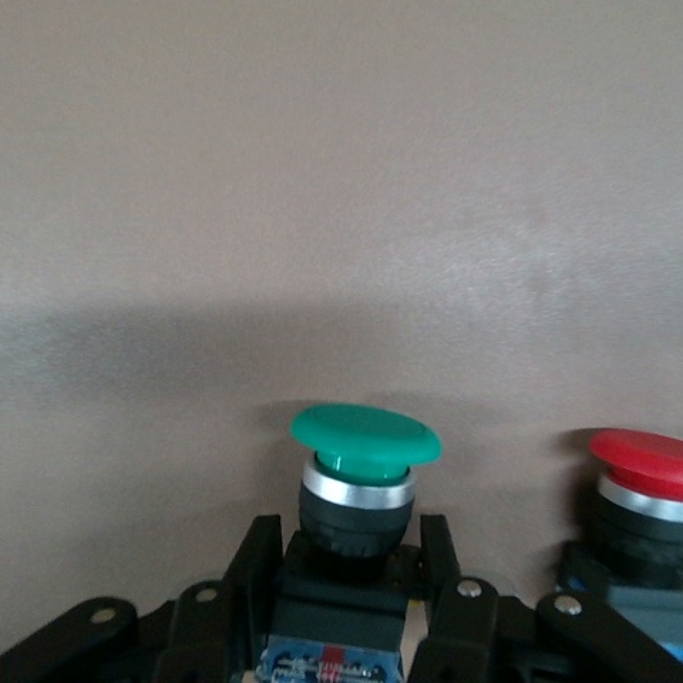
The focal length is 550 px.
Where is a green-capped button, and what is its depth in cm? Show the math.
Pixel: (364, 444)
Edges: (292, 432), (436, 456)
Size in pixels = sqrt((436 - 292)^2 + (456 - 432)^2) = 146 px
Actual size ≈ 3.8 cm
Depth = focal length * actual size / size in pixels = 550 * 3.8 / 146 = 14.3 cm
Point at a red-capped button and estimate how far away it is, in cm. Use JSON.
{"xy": [656, 466], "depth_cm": 15.0}
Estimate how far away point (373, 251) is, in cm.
16.9
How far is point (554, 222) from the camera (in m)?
0.171
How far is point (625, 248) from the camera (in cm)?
17.3
